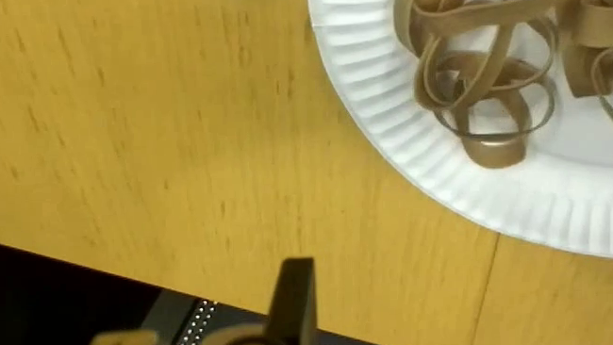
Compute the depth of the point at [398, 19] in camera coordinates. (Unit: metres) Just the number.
0.26
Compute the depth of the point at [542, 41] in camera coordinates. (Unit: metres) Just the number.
0.25
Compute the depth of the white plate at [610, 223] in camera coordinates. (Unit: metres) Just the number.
0.29
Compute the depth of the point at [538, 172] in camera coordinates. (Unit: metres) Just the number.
0.29
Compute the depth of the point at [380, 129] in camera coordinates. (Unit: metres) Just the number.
0.30
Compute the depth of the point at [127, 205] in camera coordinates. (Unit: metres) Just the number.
0.44
